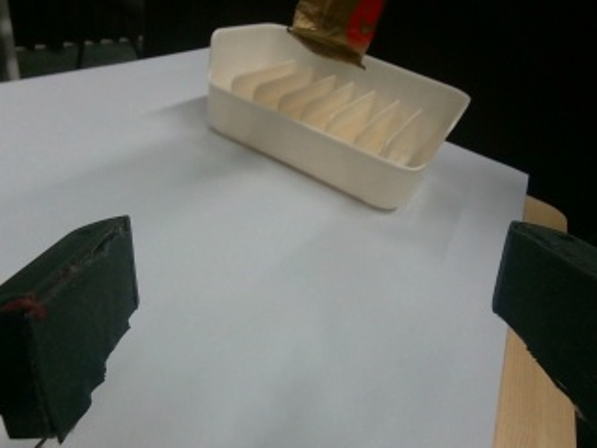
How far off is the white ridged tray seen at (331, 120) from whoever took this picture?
36.9 cm.
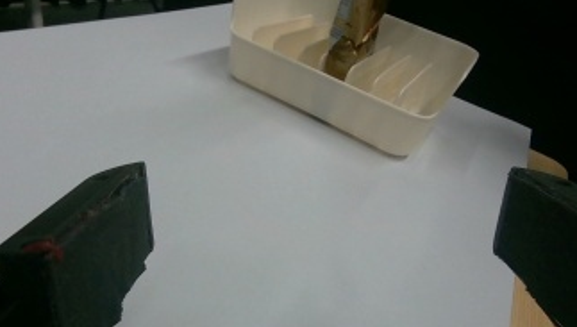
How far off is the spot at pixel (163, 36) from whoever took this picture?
47.4 cm.
